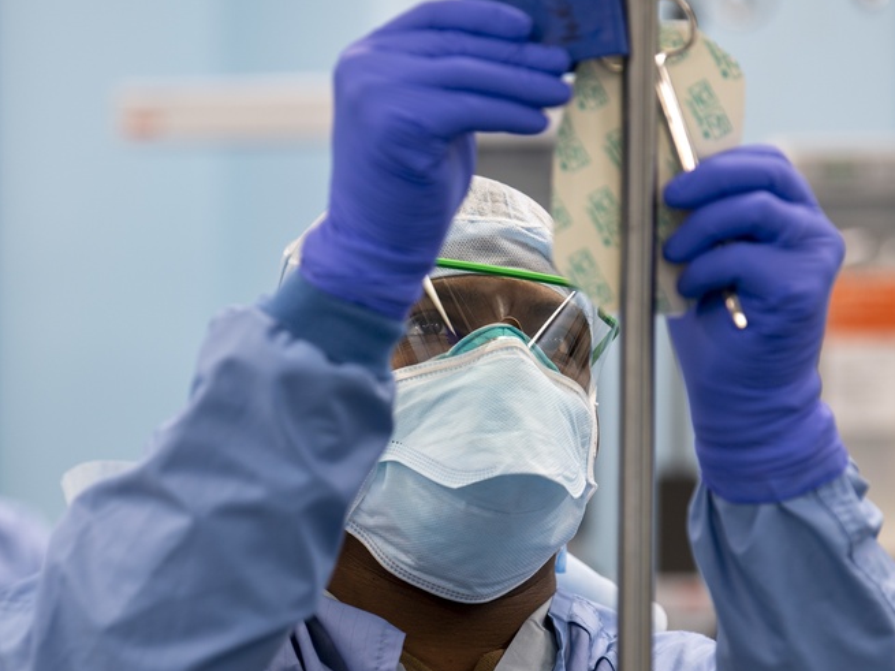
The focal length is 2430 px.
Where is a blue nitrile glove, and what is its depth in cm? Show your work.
Pixel: (779, 332)
Edge pixels: (741, 149), (768, 502)
Apparent size = √((768 - 741)² + (502 - 149)²) = 354 px
True size ≈ 17.9 cm
Distance = focal length · true size / apparent size = 2430 · 17.9 / 354 = 122.9 cm
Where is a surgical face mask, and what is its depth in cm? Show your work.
Pixel: (480, 473)
Edge pixels: (411, 582), (540, 361)
Apparent size = √((540 - 411)² + (582 - 361)²) = 256 px
True size ≈ 14.9 cm
Distance = focal length · true size / apparent size = 2430 · 14.9 / 256 = 141.4 cm
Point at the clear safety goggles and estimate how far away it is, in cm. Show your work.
Pixel: (506, 316)
Edge pixels: (410, 310), (618, 330)
Apparent size = √((618 - 410)² + (330 - 310)²) = 209 px
True size ≈ 12.5 cm
Distance = focal length · true size / apparent size = 2430 · 12.5 / 209 = 145.3 cm
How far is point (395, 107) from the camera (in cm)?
118.8
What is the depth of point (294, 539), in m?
1.228
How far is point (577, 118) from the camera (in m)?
1.204
